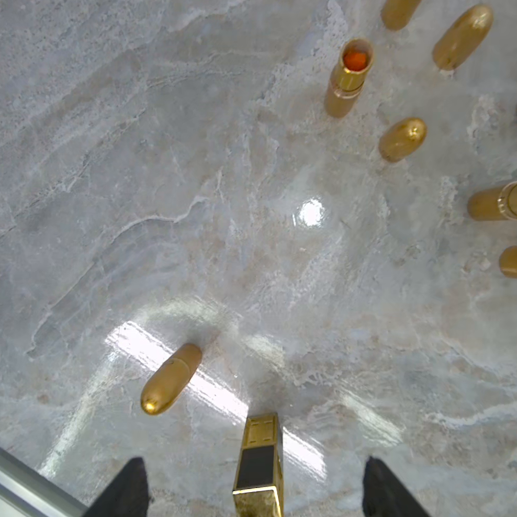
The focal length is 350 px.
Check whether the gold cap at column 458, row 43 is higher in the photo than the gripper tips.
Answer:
yes
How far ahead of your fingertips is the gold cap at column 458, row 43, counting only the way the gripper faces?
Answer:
172 mm
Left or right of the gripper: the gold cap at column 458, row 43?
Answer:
right
